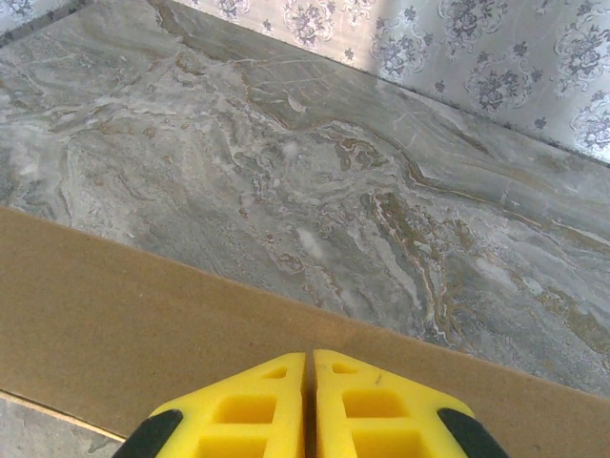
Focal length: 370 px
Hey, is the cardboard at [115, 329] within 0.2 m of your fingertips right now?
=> yep
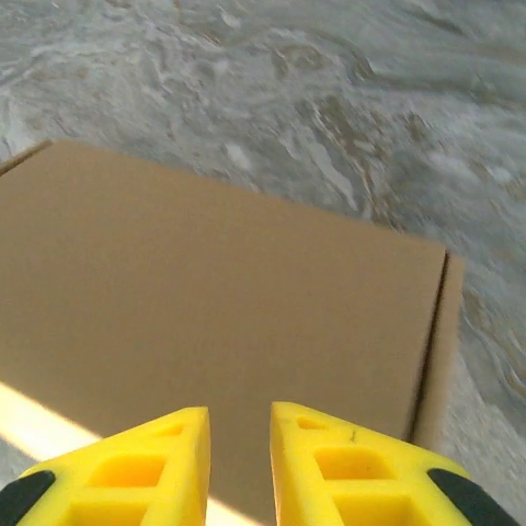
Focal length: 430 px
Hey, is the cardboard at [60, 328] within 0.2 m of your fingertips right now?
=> yep
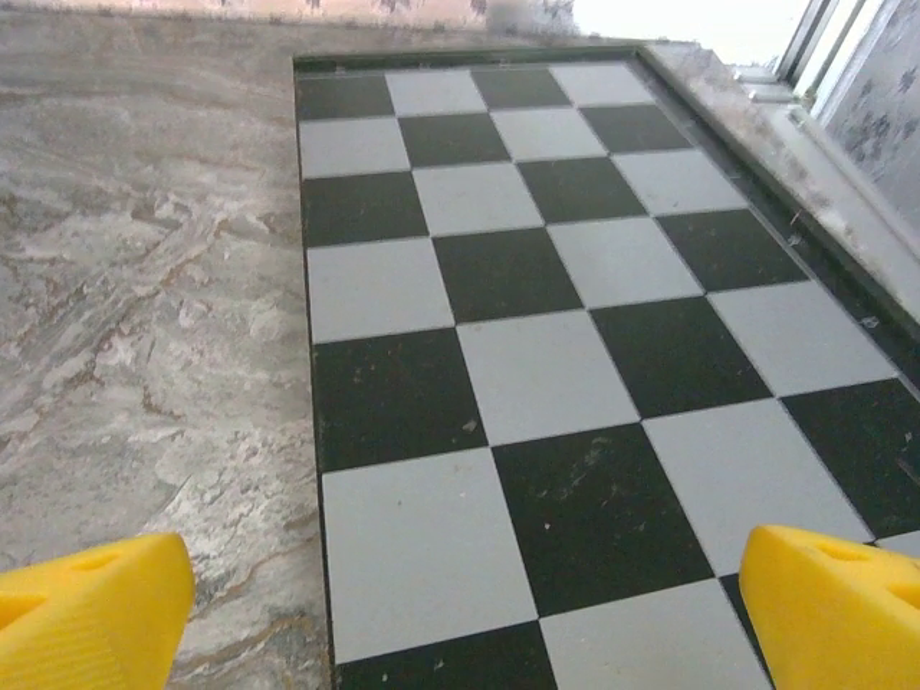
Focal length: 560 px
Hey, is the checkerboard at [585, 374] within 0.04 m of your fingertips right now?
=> nope
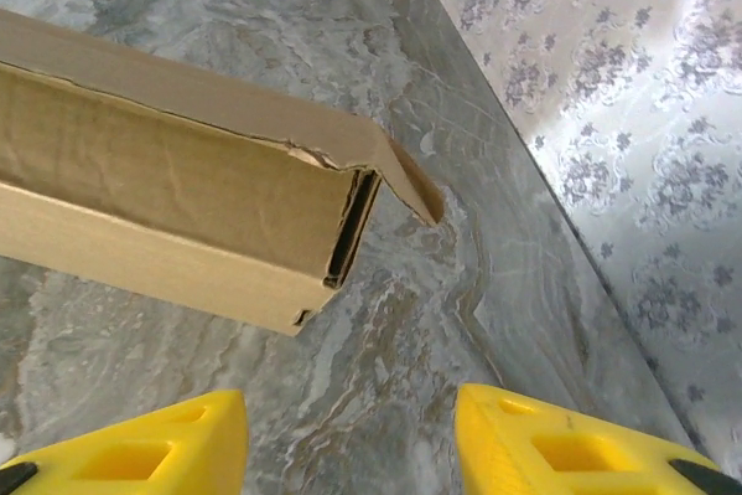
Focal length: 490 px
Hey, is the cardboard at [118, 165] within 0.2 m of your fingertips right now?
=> yep
